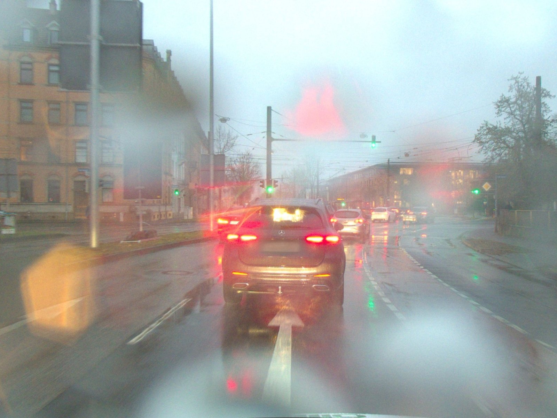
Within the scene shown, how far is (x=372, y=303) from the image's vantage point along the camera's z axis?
7.62 metres

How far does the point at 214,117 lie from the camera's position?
28.1m

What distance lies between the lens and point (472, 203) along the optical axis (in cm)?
3561

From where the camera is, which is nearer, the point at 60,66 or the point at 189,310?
the point at 189,310

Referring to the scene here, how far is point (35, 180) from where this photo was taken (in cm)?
5196

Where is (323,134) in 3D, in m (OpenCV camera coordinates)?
(0.61, -0.96, 7.63)

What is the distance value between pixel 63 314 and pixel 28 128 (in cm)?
4897

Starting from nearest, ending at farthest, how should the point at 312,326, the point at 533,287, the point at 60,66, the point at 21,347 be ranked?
1. the point at 21,347
2. the point at 312,326
3. the point at 533,287
4. the point at 60,66

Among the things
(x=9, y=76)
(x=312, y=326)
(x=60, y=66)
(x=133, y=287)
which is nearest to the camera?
(x=312, y=326)

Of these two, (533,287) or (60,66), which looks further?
(60,66)

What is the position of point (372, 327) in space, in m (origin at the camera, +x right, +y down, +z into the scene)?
(1.25, 1.50, 7.44)

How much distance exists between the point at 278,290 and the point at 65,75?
12246 millimetres

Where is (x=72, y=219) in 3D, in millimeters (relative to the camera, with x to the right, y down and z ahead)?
(-19078, 917, 52648)

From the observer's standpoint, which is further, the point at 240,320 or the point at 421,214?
the point at 421,214

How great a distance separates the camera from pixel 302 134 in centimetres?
751

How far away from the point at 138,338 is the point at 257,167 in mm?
2621

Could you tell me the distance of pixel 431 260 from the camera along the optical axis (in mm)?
17140

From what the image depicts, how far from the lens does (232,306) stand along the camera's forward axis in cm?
770

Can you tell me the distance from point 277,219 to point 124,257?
8933mm

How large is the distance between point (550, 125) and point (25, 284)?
12110mm

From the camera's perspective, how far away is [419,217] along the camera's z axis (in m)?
49.1

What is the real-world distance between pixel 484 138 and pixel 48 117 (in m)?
38.2

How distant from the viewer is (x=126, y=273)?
1213 centimetres
